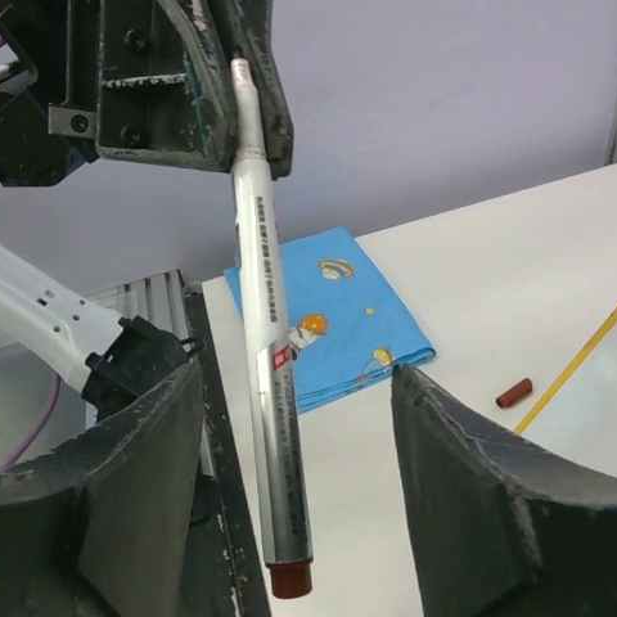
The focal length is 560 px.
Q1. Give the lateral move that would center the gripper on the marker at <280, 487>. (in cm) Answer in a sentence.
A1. The sideways correction needed to align the end effector with the marker at <280, 487> is 0.3 centimetres to the left.

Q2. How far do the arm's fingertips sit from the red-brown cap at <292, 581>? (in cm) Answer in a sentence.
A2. From the end effector fingertips to the red-brown cap at <292, 581> it is 5.6 centimetres.

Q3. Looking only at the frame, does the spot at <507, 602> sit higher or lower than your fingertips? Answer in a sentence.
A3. In the frame, the spot at <507, 602> appears lower than the fingertips.

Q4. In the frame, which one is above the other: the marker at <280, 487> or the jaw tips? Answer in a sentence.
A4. In the frame, the jaw tips are above the marker at <280, 487>.

